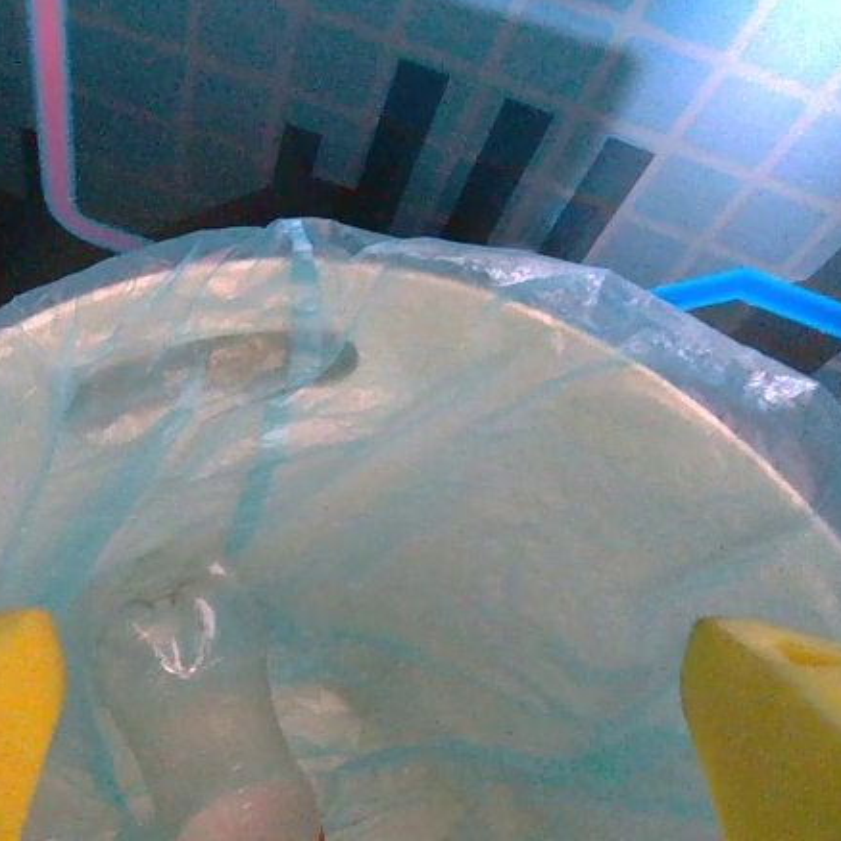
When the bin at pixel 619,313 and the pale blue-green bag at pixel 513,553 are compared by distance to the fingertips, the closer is the bin.
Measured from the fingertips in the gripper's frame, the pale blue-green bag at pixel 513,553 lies 0.049 m to the right, 0.096 m down and 0.134 m forward.
